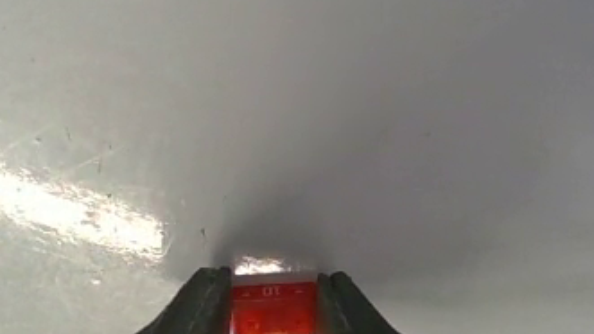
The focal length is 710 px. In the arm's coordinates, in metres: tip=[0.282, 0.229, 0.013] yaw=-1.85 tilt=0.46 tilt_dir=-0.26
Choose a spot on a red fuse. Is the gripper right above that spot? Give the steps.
Red fuse: at (273, 304)
Going straight down, the gripper lands at: (258, 285)
Error right in the image: about 0.003 m
Error up in the image: about -0.001 m
Image right, in the arm's axes = (cos(yaw), sin(yaw)) = (cos(-1.85), sin(-1.85)) = (-0.276, -0.961)
Image up, in the arm's axes = (-sin(yaw), cos(yaw)) = (0.961, -0.276)
Move = error right * image right + error up * image up = 0.003 * (-0.276, -0.961) + (-0.001) * (0.961, -0.276) = (-0.002, -0.003) m
Goal = tip + move = (0.282, 0.229) + (-0.002, -0.003) = (0.280, 0.226) m
Length of the move = sqrt((-0.002)^2 + (-0.003)^2) = 0.004 m
Lined up (within 0.02 m)? 0.004 < 0.02, so yes
